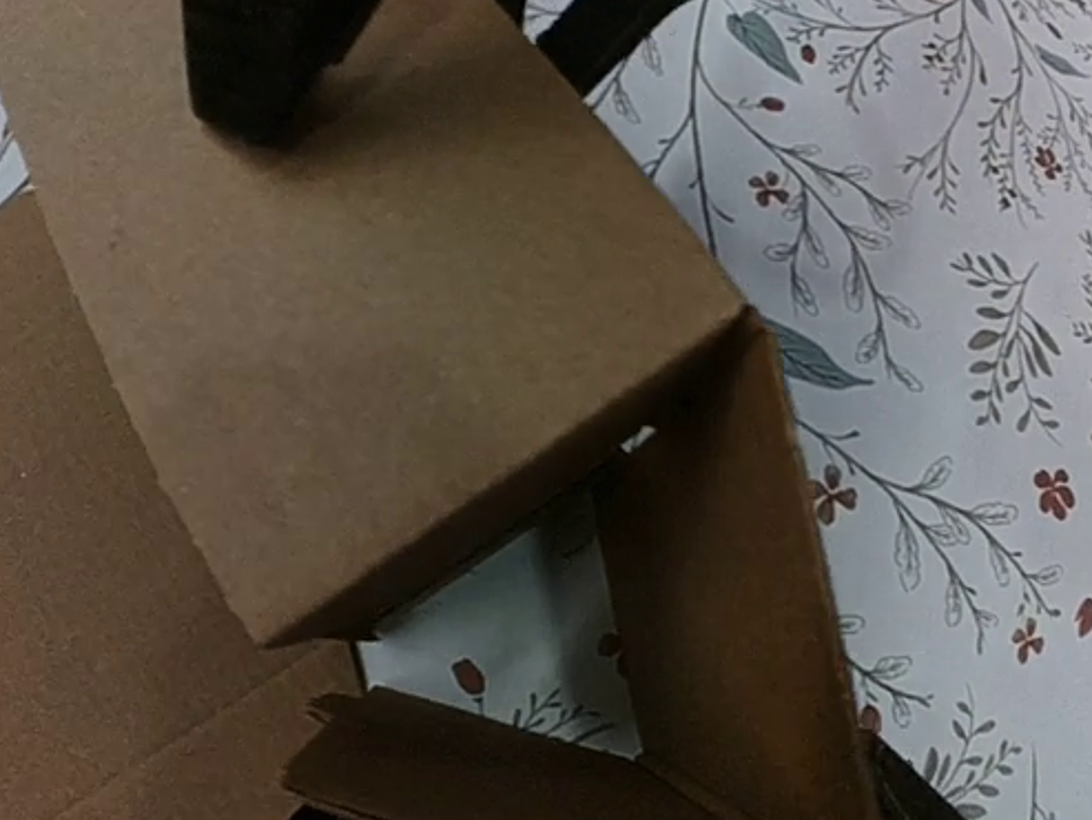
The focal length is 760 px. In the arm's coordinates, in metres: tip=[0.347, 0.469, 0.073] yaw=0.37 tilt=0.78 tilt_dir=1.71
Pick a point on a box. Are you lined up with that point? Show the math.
Box: pixel (382, 333)
Spot straight below the gripper: (556, 726)
Error right in the picture ≈ -0.031 m
Error up in the picture ≈ 0.048 m
Picture right, in the arm's axes = (cos(yaw), sin(yaw)) = (cos(0.37), sin(0.37)) = (0.932, 0.362)
Picture up, in the arm's axes = (-sin(yaw), cos(yaw)) = (-0.362, 0.932)
Move = error right × picture right + error up × picture up = -0.031 × (0.932, 0.362) + 0.048 × (-0.362, 0.932) = (-0.046, 0.034) m
Target = tip + move = (0.347, 0.469) + (-0.046, 0.034) = (0.301, 0.503) m
Distance to move = √((-0.046)² + 0.034²) = 0.057 m
Lined up (within 0.02 m)? 0.057 ≥ 0.02, so no
